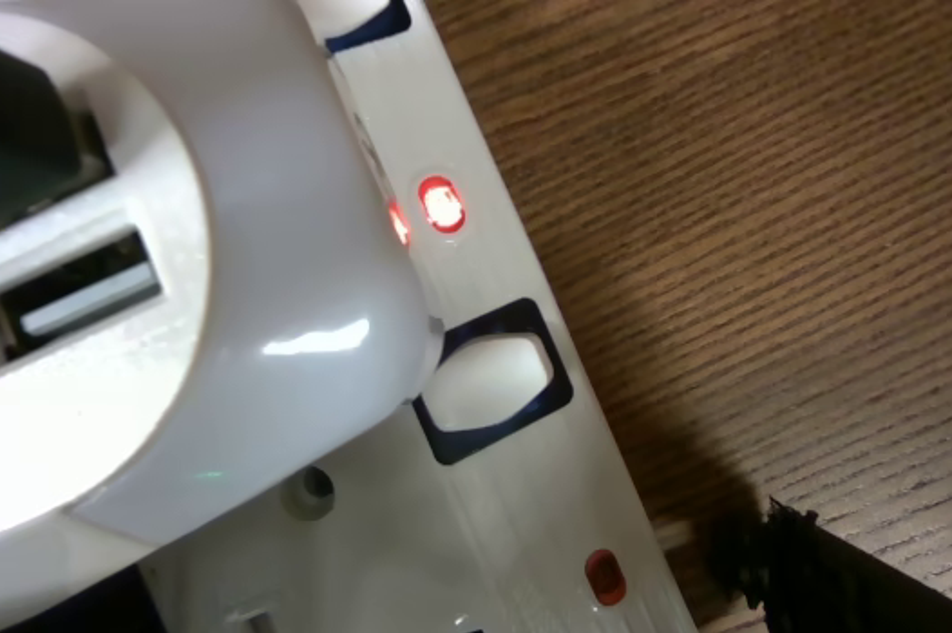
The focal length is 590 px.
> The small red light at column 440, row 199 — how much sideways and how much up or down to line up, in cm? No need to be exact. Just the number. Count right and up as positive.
0, 5
